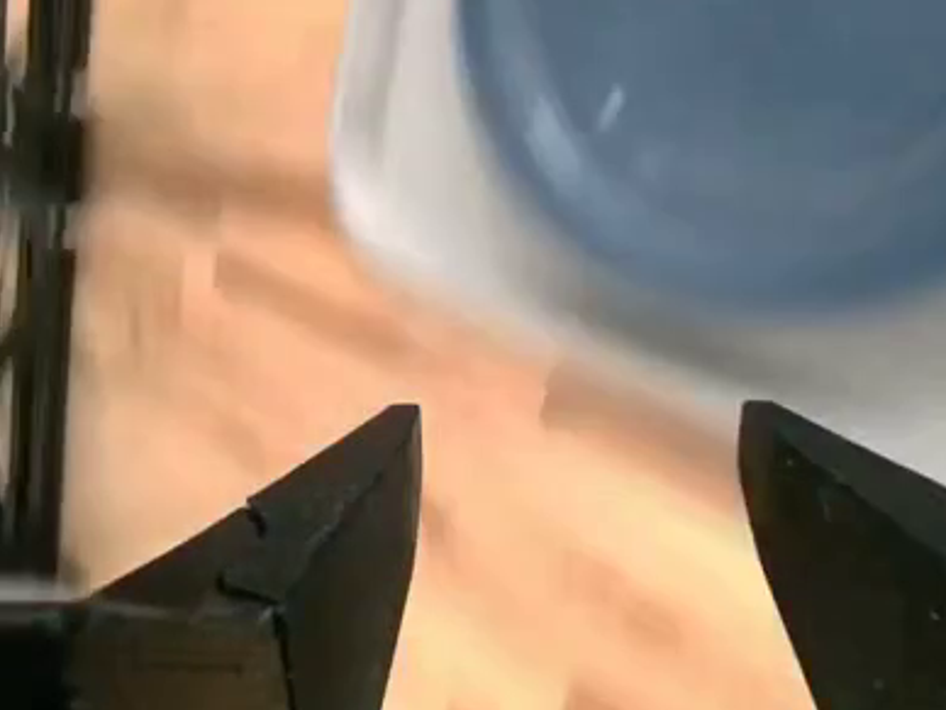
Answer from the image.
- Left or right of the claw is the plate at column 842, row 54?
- right
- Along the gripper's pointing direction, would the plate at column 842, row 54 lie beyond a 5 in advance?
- yes
